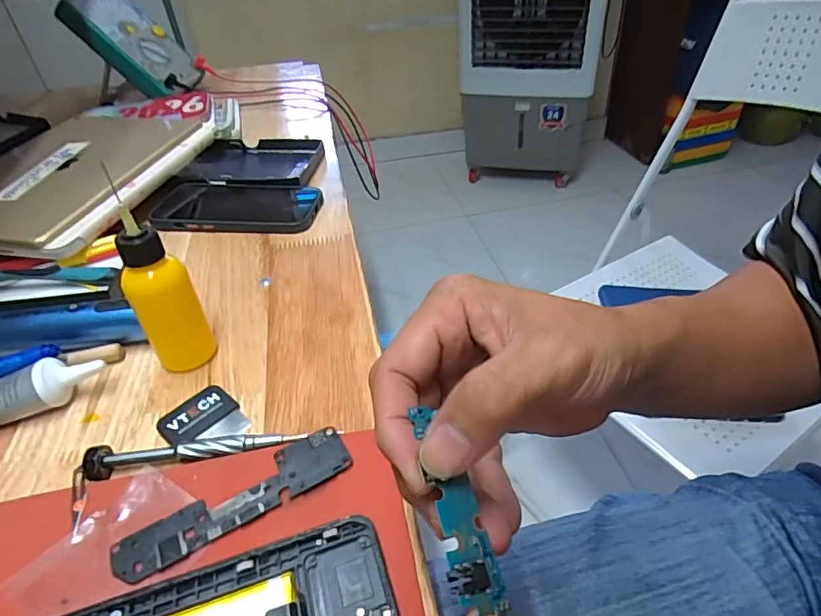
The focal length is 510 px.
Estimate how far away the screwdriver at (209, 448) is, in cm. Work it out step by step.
Edge pixels: (85, 479), (308, 435)
Physical span across the line of sight ≈ 11.9 cm
Span in the image = √((308 − 85)² + (479 − 435)²) = 227 px
Distance = focal length × physical span / span in the image = 510 × 11.9 / 227 = 26.7 cm
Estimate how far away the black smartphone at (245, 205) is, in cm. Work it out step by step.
Edge pixels: (152, 207), (318, 212)
Physical span across the line of sight ≈ 15.5 cm
Span in the image = √((318 − 152)² + (212 − 207)²) = 166 px
Distance = focal length × physical span / span in the image = 510 × 15.5 / 166 = 47.6 cm
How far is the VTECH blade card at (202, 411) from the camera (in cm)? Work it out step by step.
Edge pixels: (168, 444), (238, 402)
Physical span across the line of sight ≈ 4.6 cm
Span in the image = √((238 − 168)² + (444 − 402)²) = 82 px
Distance = focal length × physical span / span in the image = 510 × 4.6 / 82 = 28.6 cm
